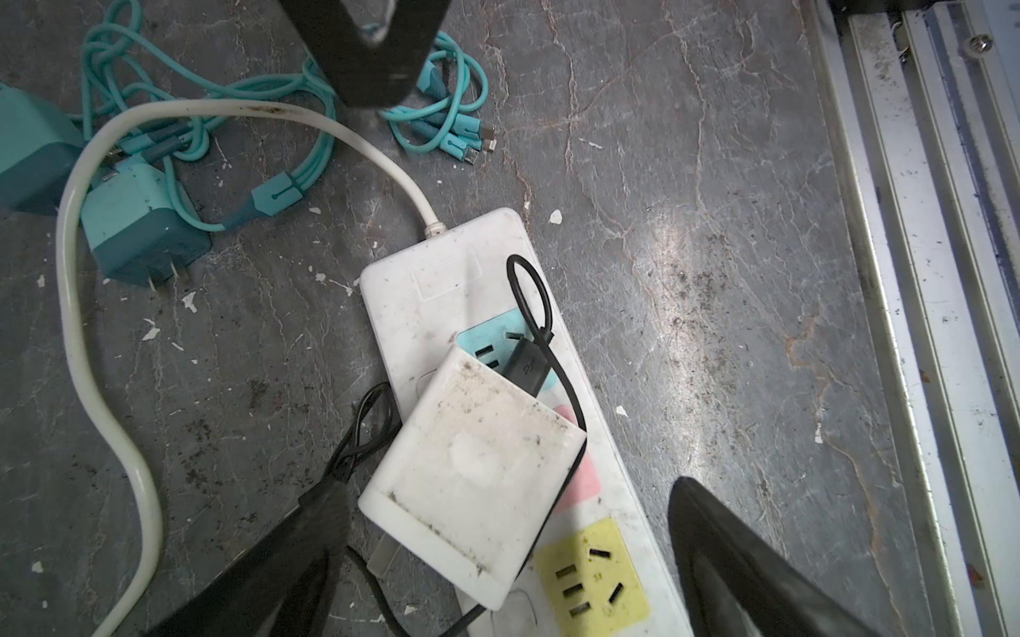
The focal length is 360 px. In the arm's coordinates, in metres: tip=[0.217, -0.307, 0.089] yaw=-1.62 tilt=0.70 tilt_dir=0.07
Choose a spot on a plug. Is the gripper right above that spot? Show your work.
Plug: at (474, 468)
Where the gripper would land: (512, 488)
Error right in the image ≈ -0.012 m
Error up in the image ≈ 0.005 m
Image right, in the arm's axes = (cos(yaw), sin(yaw)) = (cos(-1.62), sin(-1.62)) = (-0.049, -0.999)
Image up, in the arm's axes = (-sin(yaw), cos(yaw)) = (0.999, -0.049)
Move = error right × image right + error up × image up = -0.012 × (-0.049, -0.999) + 0.005 × (0.999, -0.049) = (0.006, 0.012) m
Goal = tip + move = (0.217, -0.307) + (0.006, 0.012) = (0.223, -0.295) m
Distance to move = √(0.006² + 0.012²) = 0.013 m
Lined up (within 0.02 m)? 0.013 < 0.02, so yes
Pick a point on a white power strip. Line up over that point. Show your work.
White power strip: at (441, 276)
Where the gripper would land: (512, 488)
Error right in the image ≈ -0.033 m
Error up in the image ≈ 0.074 m
Image right, in the arm's axes = (cos(yaw), sin(yaw)) = (cos(-1.62), sin(-1.62)) = (-0.049, -0.999)
Image up, in the arm's axes = (-sin(yaw), cos(yaw)) = (0.999, -0.049)
Move = error right × image right + error up × image up = -0.033 × (-0.049, -0.999) + 0.074 × (0.999, -0.049) = (0.076, 0.029) m
Goal = tip + move = (0.217, -0.307) + (0.076, 0.029) = (0.293, -0.278) m
Distance to move = √(0.076² + 0.029²) = 0.081 m
Lined up before moving (within 0.02 m)? 0.081 ≥ 0.02, so no
